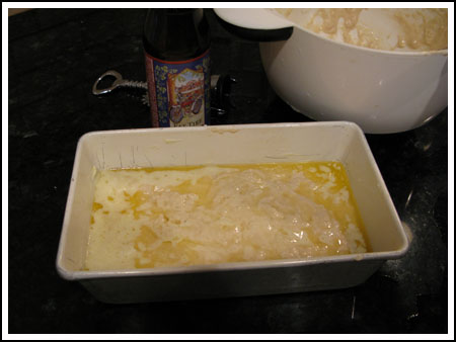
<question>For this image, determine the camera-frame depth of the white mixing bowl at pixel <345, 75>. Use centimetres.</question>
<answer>54.0 centimeters.</answer>
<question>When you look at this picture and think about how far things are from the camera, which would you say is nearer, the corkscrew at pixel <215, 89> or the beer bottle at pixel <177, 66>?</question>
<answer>The beer bottle.</answer>
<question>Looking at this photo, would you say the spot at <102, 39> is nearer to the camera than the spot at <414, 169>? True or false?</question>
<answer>False.</answer>
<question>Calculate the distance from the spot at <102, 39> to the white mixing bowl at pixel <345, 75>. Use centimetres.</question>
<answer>31.9 centimeters.</answer>
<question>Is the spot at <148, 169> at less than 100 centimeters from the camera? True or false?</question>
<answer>True.</answer>
